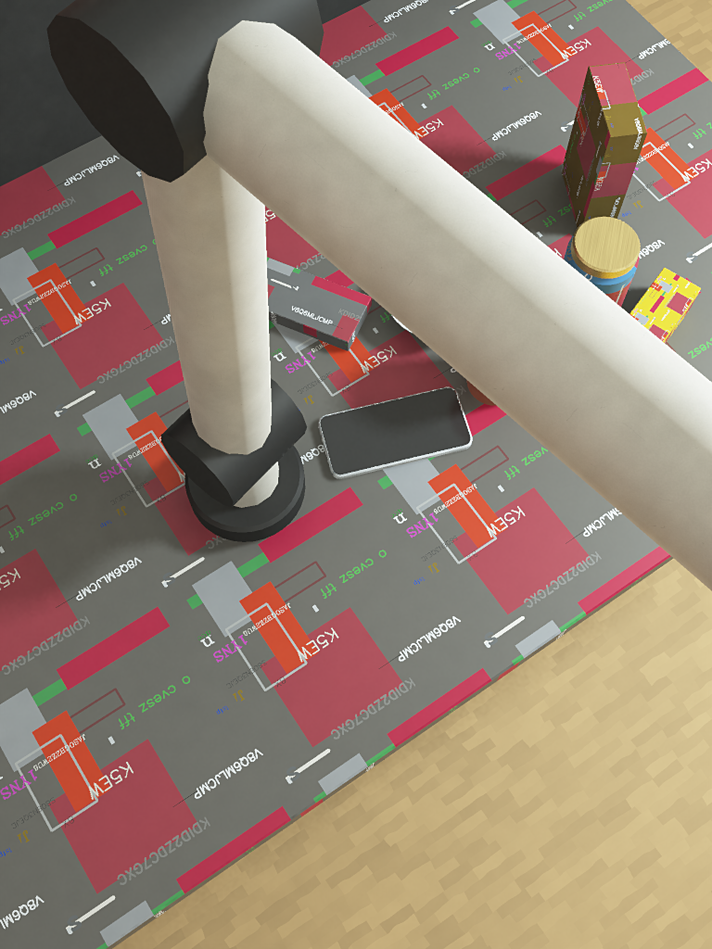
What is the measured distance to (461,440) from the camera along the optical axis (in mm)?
1132

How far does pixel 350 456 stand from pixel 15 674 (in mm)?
393

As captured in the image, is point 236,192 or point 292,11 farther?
point 236,192

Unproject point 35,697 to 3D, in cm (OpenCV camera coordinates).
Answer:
(-30.5, 21.2, 103.3)

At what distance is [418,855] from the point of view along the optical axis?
155.5 cm

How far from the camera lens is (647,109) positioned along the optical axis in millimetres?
1320

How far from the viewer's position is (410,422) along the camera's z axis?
114.1 centimetres

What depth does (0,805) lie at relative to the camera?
39.11 inches

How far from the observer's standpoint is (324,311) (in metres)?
1.182

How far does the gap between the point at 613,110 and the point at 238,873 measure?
1121 millimetres

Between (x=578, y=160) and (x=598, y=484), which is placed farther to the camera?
(x=578, y=160)

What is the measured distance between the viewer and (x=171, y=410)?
3.793ft

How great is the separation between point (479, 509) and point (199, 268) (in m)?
0.522

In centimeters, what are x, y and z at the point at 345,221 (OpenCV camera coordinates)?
(-0.5, -11.5, 49.1)

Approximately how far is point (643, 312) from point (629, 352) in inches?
28.54

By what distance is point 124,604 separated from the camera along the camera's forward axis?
3.510 ft

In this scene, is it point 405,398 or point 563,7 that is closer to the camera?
point 405,398
